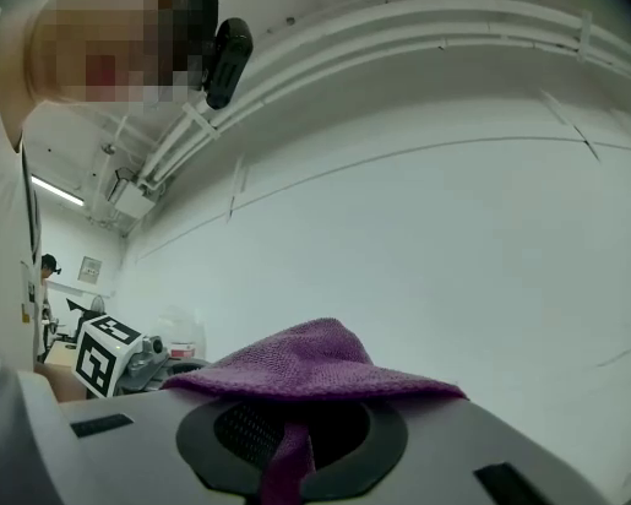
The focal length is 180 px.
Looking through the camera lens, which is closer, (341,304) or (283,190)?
(341,304)

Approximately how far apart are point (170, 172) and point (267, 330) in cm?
193.3

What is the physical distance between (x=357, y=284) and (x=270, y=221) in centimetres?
66.1

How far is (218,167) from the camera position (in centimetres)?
176.7

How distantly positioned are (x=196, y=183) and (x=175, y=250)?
869 mm

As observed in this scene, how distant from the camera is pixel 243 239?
45.56 inches

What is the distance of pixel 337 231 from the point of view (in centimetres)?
87.2

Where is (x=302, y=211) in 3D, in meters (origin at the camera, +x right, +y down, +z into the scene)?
(-0.074, -0.228, 1.015)

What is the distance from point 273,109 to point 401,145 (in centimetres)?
158.0

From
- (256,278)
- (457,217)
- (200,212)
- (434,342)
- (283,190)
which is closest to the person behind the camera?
(434,342)

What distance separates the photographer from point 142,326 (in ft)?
4.910

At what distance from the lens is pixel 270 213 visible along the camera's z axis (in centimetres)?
112.6

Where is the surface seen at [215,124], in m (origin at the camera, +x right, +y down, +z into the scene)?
(-0.780, -1.033, 1.209)

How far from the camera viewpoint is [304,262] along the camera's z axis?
35.00 inches

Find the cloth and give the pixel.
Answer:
(306, 364)

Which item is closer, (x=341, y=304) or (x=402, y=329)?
(x=402, y=329)

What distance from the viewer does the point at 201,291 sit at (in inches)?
46.34

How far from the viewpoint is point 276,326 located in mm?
825
